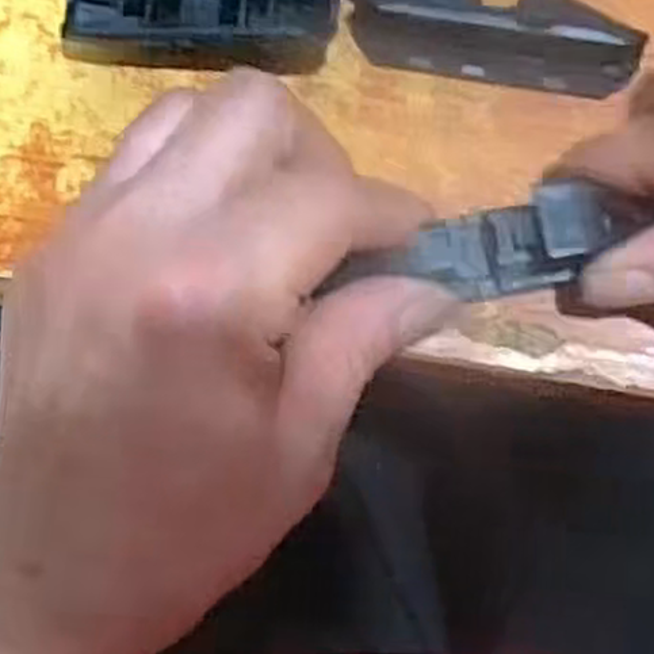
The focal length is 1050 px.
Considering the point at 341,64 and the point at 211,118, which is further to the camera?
the point at 341,64

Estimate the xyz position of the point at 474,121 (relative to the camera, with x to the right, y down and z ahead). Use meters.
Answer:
(0.039, -0.055, 0.277)

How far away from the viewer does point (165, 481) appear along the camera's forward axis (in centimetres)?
20.1

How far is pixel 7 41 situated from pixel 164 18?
0.165ft

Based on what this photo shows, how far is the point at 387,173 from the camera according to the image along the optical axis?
27.4 centimetres

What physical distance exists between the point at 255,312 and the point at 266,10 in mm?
101

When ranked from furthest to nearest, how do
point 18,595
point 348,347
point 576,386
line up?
1. point 576,386
2. point 348,347
3. point 18,595

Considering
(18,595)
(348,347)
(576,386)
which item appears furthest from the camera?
(576,386)

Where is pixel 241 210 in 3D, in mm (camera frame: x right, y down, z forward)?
(-17, -24, 212)

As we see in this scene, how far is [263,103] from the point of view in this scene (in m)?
0.225

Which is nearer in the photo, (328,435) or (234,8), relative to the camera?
(328,435)

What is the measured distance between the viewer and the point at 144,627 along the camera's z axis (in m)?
0.213

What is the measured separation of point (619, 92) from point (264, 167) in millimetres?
107

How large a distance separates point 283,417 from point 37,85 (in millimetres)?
127

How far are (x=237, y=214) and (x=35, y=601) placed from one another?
0.289 feet

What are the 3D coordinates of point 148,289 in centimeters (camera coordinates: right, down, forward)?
(-3.4, -0.7, 19.8)

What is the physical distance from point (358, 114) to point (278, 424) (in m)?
0.097

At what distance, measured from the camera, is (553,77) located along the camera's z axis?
273mm

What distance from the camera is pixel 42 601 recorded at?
0.213 metres

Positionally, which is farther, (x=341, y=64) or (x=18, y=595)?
(x=341, y=64)

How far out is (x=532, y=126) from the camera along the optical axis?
0.905ft

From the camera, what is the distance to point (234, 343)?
0.658ft

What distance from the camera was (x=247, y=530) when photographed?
218mm
